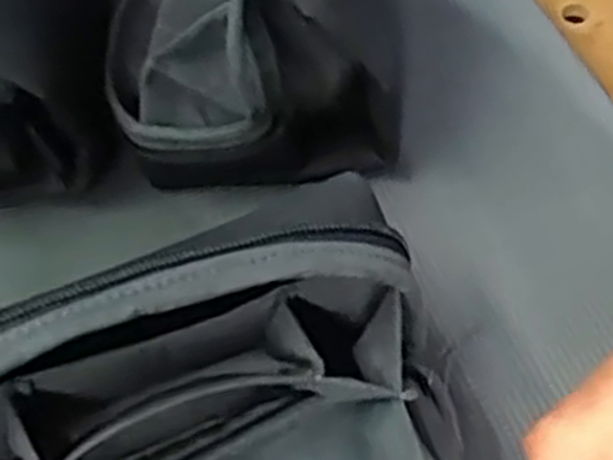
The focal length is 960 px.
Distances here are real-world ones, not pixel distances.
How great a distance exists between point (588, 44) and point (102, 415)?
605mm

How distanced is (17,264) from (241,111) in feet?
0.413

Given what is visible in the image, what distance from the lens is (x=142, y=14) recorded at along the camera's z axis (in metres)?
0.469

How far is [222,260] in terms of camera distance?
0.901 feet

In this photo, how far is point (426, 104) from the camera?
17.67 inches

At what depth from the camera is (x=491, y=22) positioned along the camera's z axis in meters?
0.485

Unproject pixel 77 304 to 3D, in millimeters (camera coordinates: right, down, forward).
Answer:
(-59, 19, 266)

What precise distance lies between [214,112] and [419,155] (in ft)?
0.323

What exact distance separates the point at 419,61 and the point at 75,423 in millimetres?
233

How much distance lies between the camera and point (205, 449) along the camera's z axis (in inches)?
12.76

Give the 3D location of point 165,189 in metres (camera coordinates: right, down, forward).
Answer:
(-0.063, -0.019, 0.450)

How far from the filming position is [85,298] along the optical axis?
0.267 m

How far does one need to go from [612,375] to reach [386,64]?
15.9 cm

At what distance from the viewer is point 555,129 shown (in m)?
0.468

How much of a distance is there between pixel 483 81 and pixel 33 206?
8.50 inches

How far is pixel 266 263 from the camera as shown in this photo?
27.5 centimetres

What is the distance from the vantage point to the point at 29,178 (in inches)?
17.27

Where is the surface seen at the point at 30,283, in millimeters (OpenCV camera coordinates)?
(-119, 23, 444)
